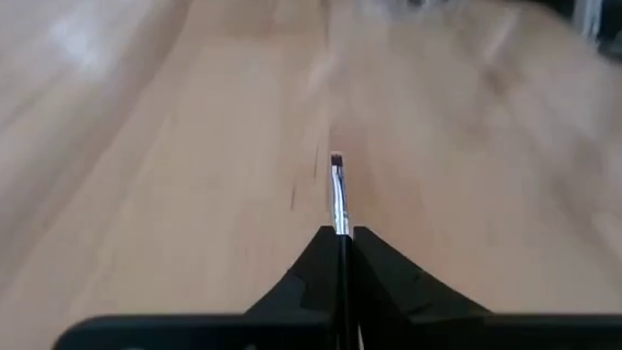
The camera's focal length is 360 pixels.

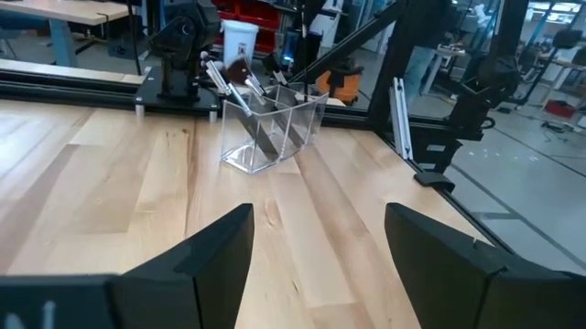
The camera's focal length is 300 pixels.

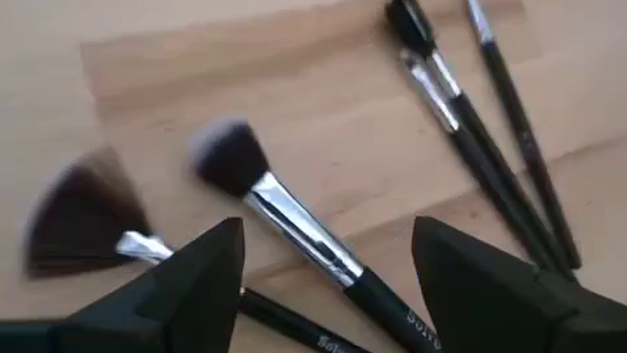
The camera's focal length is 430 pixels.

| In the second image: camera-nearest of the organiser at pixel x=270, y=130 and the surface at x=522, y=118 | organiser at pixel x=270, y=130 |
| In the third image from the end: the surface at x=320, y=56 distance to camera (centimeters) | 28 |
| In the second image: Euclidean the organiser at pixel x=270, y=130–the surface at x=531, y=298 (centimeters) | 32 |
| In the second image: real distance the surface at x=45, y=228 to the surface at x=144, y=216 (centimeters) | 7 |
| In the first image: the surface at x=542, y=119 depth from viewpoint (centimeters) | 26 |
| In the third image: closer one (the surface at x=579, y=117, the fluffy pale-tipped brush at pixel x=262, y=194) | fluffy pale-tipped brush at pixel x=262, y=194 |
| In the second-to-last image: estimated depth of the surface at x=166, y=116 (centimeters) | 46 |
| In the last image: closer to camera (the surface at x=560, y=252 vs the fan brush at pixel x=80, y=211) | fan brush at pixel x=80, y=211 |
